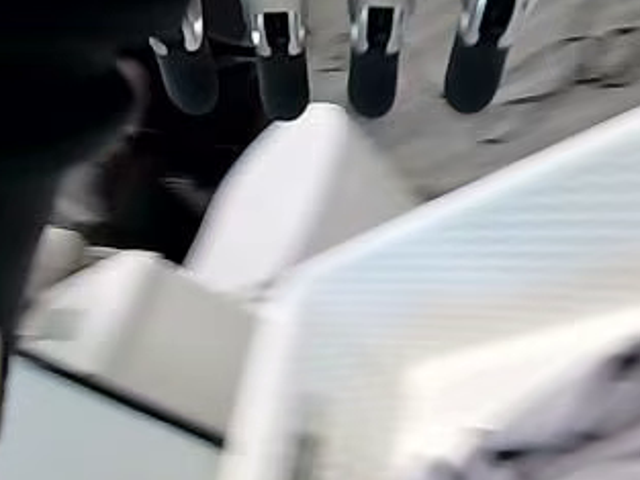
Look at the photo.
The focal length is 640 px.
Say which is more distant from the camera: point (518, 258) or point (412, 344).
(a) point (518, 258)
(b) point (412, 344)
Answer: (b) point (412, 344)
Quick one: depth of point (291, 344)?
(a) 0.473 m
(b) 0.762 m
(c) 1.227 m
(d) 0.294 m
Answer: (a) 0.473 m
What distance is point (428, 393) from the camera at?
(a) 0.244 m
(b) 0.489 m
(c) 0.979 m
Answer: (b) 0.489 m
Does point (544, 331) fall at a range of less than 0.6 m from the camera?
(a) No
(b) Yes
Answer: (b) Yes
